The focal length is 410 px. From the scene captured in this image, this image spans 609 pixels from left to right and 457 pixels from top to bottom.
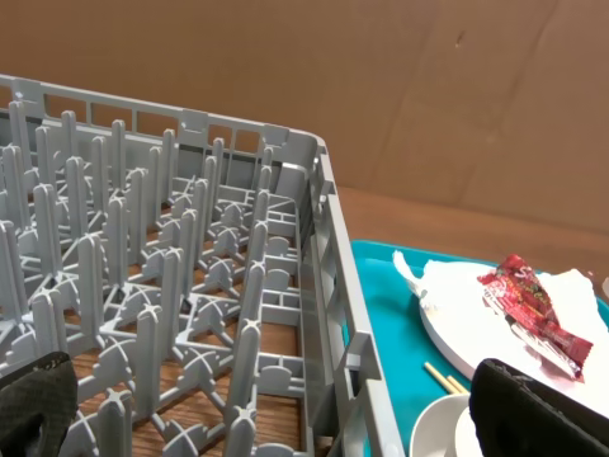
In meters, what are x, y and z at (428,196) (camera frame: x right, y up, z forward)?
(0.190, 0.050, 0.652)

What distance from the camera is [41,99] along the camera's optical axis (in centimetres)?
43.8

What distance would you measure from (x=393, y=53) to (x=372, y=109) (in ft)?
0.245

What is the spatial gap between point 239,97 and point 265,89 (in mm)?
38

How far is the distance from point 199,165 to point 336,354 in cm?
31.8

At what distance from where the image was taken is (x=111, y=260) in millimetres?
305

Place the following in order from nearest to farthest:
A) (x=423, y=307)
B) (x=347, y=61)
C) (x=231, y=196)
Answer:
(x=423, y=307) → (x=231, y=196) → (x=347, y=61)

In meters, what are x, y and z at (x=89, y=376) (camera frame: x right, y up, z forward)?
(-0.132, -0.091, 0.243)

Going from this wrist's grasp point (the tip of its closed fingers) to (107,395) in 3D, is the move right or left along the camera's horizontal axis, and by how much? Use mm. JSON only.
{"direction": "left", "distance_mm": 118}

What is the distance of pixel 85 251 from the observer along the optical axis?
240mm

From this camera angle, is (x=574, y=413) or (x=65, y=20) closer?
(x=574, y=413)

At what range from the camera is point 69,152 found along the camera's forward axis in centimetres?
43.6

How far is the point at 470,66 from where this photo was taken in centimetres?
55.1

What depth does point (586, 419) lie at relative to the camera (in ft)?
0.227

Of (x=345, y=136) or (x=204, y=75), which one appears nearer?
(x=204, y=75)

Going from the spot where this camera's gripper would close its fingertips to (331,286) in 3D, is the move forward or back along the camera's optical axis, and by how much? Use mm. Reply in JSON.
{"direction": "forward", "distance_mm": 197}

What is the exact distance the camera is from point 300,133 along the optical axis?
0.471 metres

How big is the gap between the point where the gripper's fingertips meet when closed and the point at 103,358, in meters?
0.193

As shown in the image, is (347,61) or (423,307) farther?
(347,61)

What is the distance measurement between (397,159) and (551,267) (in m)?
0.246

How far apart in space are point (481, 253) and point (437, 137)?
175mm

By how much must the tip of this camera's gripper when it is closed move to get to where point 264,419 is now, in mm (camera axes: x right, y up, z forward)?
(-18, -90, 171)

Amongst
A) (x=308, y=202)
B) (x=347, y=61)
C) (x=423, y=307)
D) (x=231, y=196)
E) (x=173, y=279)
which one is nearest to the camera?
(x=173, y=279)

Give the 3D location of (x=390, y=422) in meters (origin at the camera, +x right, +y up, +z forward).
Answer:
(0.035, -0.079, 0.170)

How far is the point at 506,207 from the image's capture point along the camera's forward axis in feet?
2.199

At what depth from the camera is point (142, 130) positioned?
488mm

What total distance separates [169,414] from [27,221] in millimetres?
228
